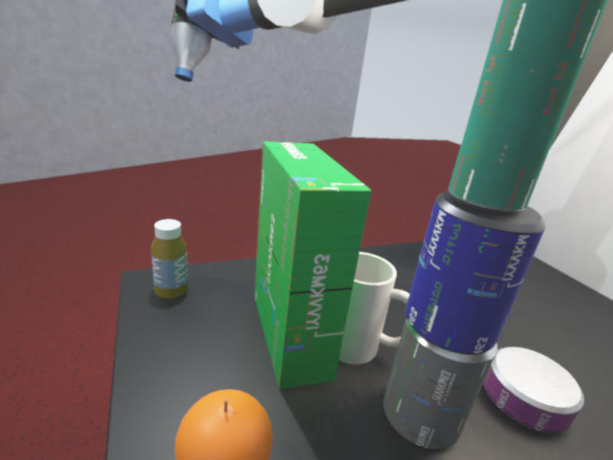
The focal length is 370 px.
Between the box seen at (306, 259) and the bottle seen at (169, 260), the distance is 8.9 in.
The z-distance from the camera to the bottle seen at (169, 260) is 17.8 in.
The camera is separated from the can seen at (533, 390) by 13.9 in.
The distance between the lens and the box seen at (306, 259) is 12.0 in.
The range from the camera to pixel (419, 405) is 12.1 in.
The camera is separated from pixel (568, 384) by 14.4 in.
